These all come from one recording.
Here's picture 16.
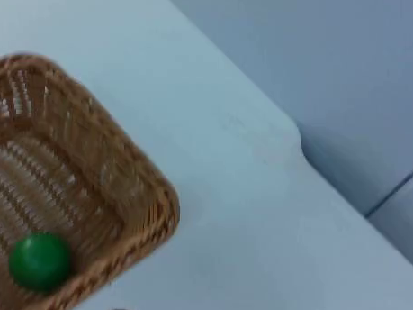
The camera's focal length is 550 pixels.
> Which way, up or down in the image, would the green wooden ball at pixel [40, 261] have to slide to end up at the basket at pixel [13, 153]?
up
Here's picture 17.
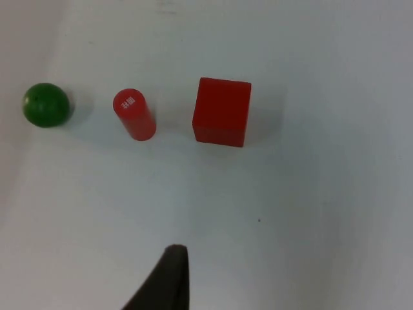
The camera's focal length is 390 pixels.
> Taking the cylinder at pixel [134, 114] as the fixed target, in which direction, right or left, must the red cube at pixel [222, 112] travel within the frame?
left
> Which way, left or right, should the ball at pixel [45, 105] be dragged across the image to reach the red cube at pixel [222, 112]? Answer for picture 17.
right
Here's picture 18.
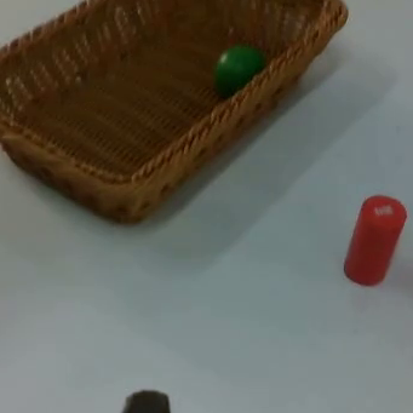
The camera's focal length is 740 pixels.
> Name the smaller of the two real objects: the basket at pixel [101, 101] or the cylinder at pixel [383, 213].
the cylinder
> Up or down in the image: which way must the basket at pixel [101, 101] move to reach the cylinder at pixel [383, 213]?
down
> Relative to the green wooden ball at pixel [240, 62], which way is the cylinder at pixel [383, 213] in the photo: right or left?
right
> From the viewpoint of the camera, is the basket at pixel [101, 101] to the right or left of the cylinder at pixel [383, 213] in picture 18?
left
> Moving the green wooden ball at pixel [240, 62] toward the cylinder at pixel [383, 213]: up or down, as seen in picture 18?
down
